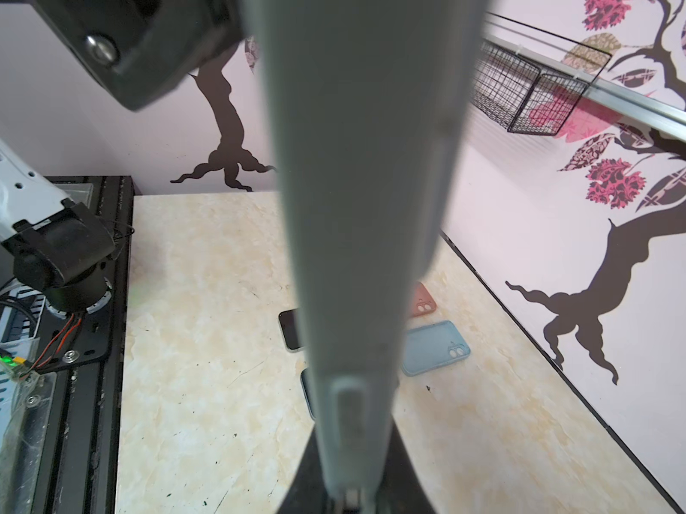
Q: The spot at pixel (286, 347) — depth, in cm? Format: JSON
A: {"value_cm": 46.8}
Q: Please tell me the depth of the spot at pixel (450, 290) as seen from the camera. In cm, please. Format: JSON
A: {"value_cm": 65.1}
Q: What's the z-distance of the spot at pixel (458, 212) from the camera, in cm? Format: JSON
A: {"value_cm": 78.8}
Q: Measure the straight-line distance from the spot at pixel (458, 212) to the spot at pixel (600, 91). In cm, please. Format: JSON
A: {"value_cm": 37.6}
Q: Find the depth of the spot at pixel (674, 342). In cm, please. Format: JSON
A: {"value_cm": 45.6}
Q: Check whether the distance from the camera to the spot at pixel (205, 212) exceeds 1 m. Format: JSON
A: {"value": false}
